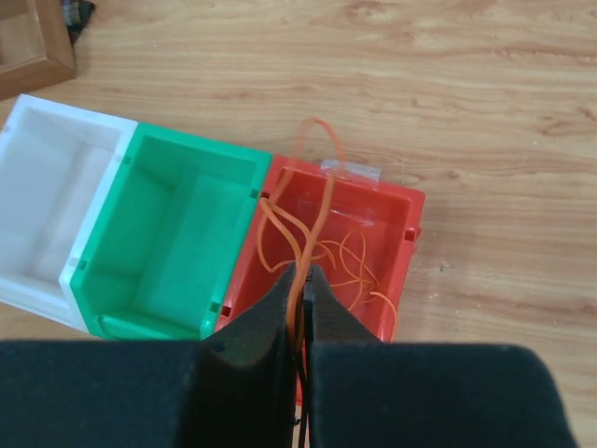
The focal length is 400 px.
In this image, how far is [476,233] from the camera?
0.351 meters

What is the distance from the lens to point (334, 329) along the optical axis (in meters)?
0.085

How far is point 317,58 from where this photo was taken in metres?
0.419

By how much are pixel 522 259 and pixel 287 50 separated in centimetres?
31.3

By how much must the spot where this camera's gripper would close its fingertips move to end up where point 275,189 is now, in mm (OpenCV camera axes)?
(-20, -46, 160)

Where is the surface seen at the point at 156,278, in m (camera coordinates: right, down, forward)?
(-0.134, 0.052, 0.388)

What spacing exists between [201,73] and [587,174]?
15.56 inches

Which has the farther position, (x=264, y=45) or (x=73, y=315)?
(x=264, y=45)

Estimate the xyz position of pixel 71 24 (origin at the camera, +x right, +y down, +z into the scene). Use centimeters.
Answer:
(-25.9, -22.8, 46.9)

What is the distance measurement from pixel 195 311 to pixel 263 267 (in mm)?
97

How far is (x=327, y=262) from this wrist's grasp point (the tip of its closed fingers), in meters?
0.217

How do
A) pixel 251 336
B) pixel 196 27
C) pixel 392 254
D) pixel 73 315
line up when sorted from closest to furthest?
pixel 251 336, pixel 392 254, pixel 73 315, pixel 196 27

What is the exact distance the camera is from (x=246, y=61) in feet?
1.420

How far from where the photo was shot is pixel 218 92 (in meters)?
0.428

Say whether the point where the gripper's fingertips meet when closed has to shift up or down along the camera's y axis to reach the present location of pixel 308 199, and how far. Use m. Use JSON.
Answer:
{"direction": "up", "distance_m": 0.041}

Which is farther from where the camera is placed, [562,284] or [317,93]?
[317,93]

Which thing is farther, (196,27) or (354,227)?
(196,27)

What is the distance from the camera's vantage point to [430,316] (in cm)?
34.1

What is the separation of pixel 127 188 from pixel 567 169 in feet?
1.270

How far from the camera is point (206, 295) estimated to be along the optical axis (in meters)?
0.377

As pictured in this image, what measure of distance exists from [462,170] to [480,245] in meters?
0.072

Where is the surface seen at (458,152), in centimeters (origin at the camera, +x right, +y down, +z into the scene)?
(15.2, -6.8, 37.2)

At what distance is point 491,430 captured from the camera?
0.029 meters

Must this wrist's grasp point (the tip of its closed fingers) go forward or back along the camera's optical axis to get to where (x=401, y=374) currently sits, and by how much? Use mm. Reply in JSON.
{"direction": "back", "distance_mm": 118}

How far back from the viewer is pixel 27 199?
0.393 m

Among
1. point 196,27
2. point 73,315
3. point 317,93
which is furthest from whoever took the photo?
point 196,27
